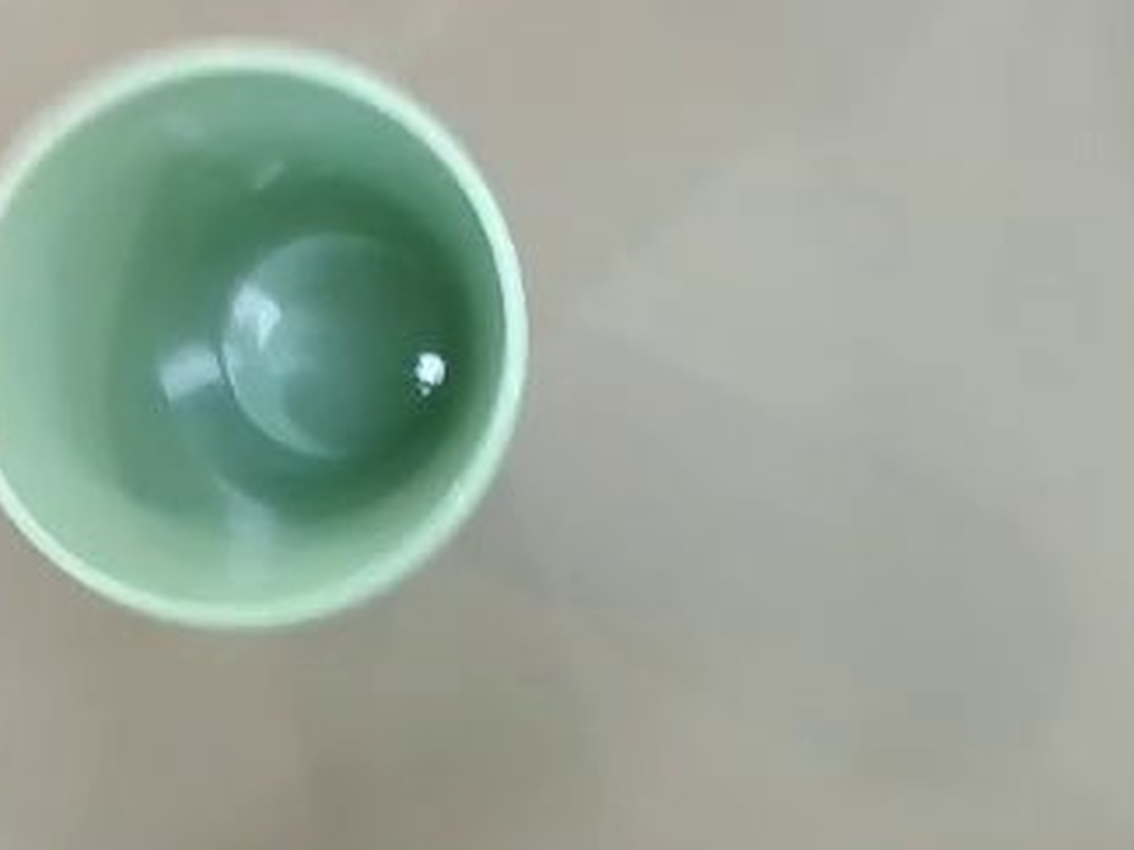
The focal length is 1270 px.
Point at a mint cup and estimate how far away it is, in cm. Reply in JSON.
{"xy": [239, 337], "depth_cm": 33.8}
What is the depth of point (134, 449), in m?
0.27
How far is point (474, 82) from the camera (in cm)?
33.3
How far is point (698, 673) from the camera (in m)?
0.36
